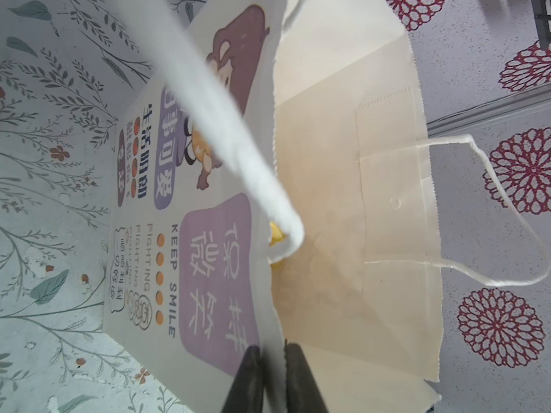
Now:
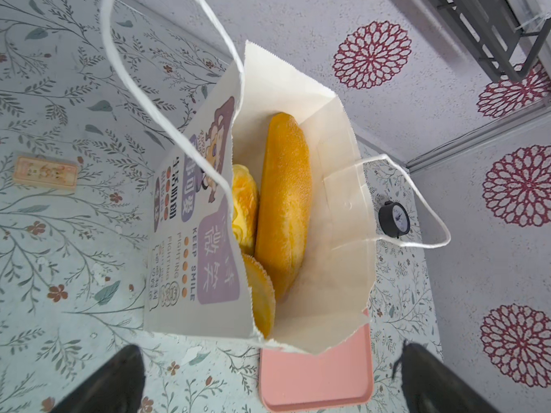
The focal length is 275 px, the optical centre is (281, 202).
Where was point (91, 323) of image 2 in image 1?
[26, 329]
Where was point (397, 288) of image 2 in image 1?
hidden
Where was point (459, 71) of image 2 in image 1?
[495, 30]
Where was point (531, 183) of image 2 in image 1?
[536, 168]
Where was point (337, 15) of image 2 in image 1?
out of view
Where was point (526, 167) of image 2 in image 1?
[534, 150]
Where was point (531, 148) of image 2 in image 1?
[544, 130]
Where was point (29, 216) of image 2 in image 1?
out of view
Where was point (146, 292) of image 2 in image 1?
[107, 285]
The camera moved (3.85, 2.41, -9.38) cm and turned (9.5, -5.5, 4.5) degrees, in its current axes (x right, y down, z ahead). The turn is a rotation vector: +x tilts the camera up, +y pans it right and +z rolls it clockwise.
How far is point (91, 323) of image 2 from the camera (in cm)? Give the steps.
Match in image 1: (26, 329)
Lens distortion: small, but non-square pixels can throw off triangulation
Depth by eye ≈ 33.3 cm
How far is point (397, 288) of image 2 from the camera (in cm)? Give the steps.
Match in image 1: hidden, so can't triangulate
Depth by eye ≈ 68.4 cm
